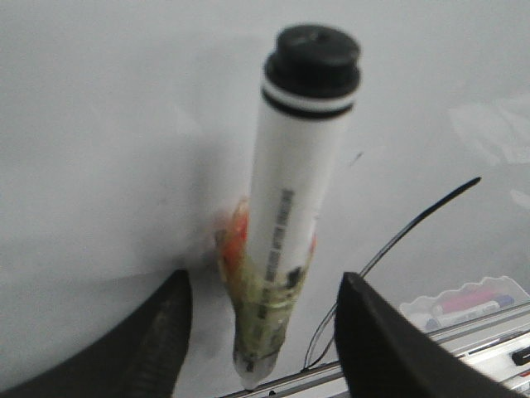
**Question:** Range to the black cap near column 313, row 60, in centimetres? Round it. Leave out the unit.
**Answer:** 6

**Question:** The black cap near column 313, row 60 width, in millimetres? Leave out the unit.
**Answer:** 14

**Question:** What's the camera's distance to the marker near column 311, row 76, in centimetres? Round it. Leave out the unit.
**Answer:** 6

